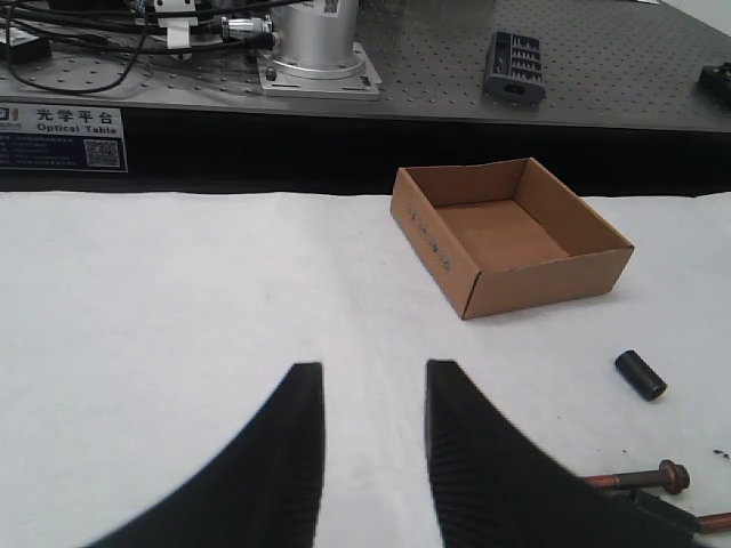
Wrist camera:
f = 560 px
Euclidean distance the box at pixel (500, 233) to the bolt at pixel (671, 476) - 0.25 meters
